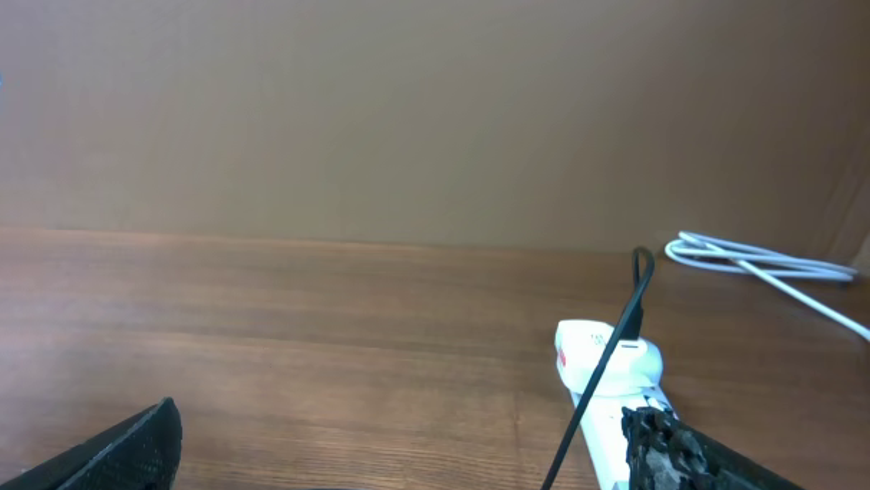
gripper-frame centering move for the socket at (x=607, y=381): Right by 145 millimetres, down by 150 millimetres
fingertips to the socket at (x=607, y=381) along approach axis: 198 millimetres
